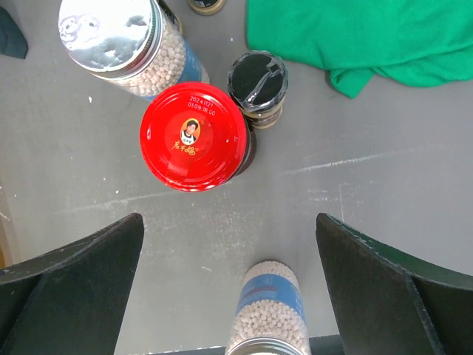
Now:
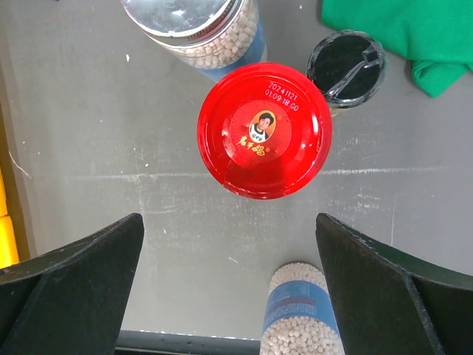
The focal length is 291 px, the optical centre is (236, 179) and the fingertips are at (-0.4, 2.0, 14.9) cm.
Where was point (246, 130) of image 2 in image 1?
[178, 136]
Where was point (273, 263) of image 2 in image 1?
[244, 266]
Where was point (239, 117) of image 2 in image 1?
[170, 127]
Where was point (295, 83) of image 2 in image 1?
[209, 94]
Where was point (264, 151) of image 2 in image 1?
[194, 151]
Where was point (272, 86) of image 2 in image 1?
[192, 99]
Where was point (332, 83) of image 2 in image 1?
[247, 93]
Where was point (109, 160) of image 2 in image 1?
[82, 192]
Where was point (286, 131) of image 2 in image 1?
[209, 132]
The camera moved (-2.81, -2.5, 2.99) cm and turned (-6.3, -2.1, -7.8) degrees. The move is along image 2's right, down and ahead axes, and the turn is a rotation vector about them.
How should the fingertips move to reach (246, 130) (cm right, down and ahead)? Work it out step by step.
In image 1: (178, 136)
Lens distortion: small
With the camera's turn undone = (178, 136) rotated by (6.3, 2.1, 7.8) degrees = (196, 96)
Shift in x = 196 - 246 = -50 px
Pixels from centre = 196 - 236 = -40 px
Depth = (focal length × move right - pixels from centre × move ahead) / shift = (291 × (-2.81) - (-40) × 2.99) / (-50) = (-817.71 - (-119.6)) / (-50) = -698.11 / (-50) = 14.0 cm
Right of the camera = (x - centre x) × depth / focal length = (246 - 236) × 14.0 / 291 = 0.5 cm
Down from the camera = (y - centre y) × depth / focal length = (130 - 179) × 14.0 / 291 = -2.4 cm
From the fingertips = (right, down, depth) - fingertips = (0.5, -2.4, 14.0) - (-0.4, 2.0, 14.9) = (0.9, -4.4, -0.9) cm
Would the fingertips close on that exact spot? no
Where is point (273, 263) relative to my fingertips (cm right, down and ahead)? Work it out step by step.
In image 1: (244, 266)
Lens distortion: small
With the camera's turn undone = (244, 266) rotated by (6.3, 2.1, 7.8) degrees = (245, 233)
Shift in y = 233 - 263 = -30 px
Pixels from centre = 233 - 179 = 54 px
Depth = (focal length × move down - pixels from centre × move ahead) / shift = (291 × (-2.5) - 54 × 2.99) / (-30) = (-727.5 - 161.46) / (-30) = -888.96 / (-30) = 29.6 cm
Right of the camera = (x - centre x) × depth / focal length = (273 - 236) × 29.6 / 291 = 3.8 cm
Down from the camera = (y - centre y) × depth / focal length = (263 - 179) × 29.6 / 291 = 8.5 cm
From the fingertips = (right, down, depth) - fingertips = (3.8, 8.5, 29.6) - (-0.4, 2.0, 14.9) = (4.2, 6.5, 14.7) cm
Would the fingertips close on that exact spot? no
